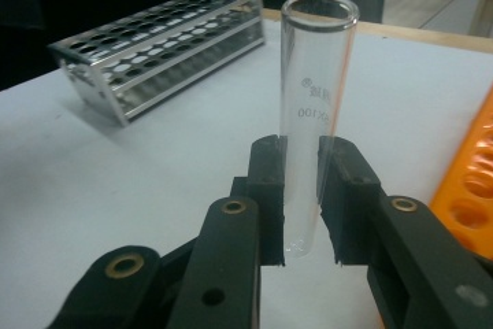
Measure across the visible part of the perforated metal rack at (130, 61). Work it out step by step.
Real size: about 25.1 cm
Opposite edges: (76, 88), (260, 22)
Size in pixels = sqrt((260 - 76)^2 + (88 - 22)^2) = 195 px
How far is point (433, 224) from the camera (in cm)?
6.7
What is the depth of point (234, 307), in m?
0.047
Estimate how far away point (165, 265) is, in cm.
6.5
